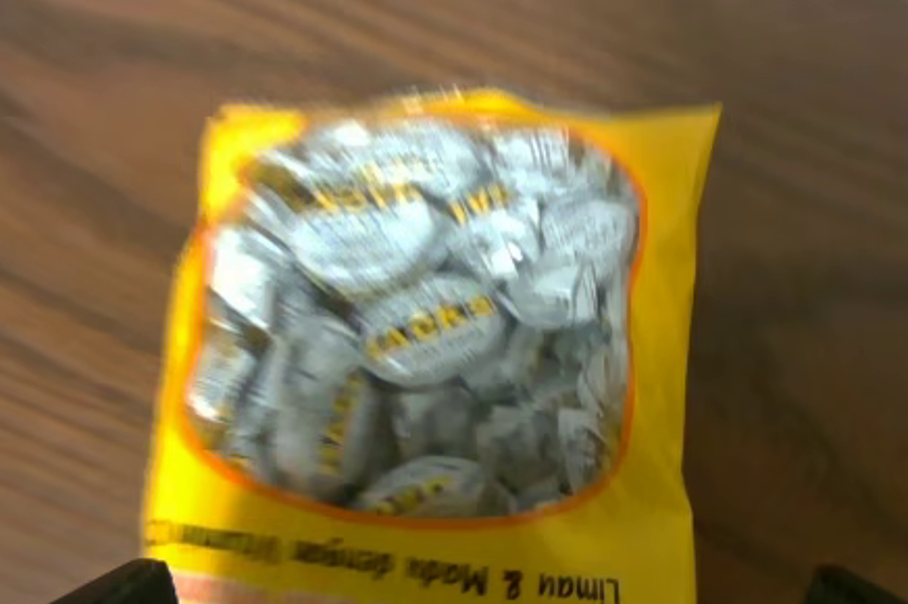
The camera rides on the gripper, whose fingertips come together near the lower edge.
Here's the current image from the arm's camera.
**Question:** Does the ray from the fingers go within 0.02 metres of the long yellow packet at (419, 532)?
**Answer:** yes

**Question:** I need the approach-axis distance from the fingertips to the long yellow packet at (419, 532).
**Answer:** 15 millimetres

